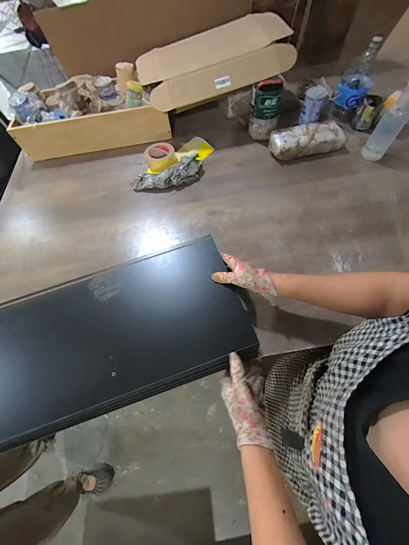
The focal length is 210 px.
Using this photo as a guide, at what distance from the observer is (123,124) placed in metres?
0.80

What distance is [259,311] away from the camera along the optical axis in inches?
20.36

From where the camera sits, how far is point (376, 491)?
0.16 m

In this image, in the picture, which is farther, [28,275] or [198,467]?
[198,467]

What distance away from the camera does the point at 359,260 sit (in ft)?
1.84

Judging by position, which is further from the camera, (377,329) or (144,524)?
(144,524)

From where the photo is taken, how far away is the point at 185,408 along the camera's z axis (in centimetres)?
116.1

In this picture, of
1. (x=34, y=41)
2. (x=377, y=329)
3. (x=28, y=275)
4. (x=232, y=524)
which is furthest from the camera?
(x=34, y=41)

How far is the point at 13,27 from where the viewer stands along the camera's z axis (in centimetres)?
104.3

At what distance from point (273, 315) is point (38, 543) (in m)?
1.13

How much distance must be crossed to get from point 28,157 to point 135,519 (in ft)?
5.84

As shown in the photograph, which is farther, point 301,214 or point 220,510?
point 220,510

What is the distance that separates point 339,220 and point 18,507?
4.931 ft

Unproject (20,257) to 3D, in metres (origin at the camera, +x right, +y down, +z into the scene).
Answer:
(-0.567, -0.045, 0.648)

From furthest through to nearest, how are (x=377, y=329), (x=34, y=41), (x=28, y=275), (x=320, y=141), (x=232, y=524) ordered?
(x=34, y=41), (x=232, y=524), (x=320, y=141), (x=28, y=275), (x=377, y=329)

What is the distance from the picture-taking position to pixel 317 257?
0.57 metres

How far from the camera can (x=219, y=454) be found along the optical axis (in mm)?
1073

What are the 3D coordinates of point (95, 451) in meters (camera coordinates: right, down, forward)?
(-0.583, 0.961, 1.130)

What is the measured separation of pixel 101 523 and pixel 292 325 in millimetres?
1408

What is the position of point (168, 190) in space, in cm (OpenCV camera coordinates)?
(-12.2, -28.3, 72.4)

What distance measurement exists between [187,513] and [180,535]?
0.275 ft

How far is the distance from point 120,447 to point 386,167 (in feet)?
5.74

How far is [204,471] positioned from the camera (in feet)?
3.48
